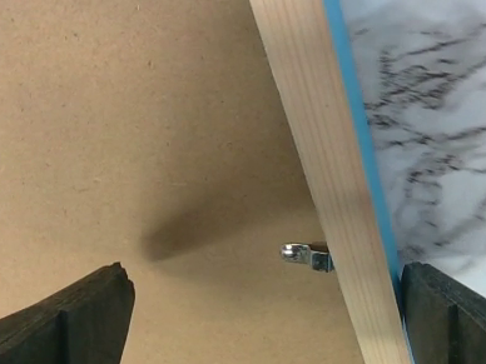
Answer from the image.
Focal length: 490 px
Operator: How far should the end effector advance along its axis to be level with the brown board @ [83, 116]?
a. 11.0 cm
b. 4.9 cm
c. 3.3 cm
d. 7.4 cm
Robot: c. 3.3 cm
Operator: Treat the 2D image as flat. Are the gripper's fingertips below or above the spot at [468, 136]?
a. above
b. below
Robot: b. below
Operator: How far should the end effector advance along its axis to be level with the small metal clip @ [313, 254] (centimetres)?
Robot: 0.9 cm
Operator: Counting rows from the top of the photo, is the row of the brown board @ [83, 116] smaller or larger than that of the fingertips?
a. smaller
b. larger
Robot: a. smaller
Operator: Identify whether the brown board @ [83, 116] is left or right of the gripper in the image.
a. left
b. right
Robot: a. left
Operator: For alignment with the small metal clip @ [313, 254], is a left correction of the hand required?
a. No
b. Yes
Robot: a. No
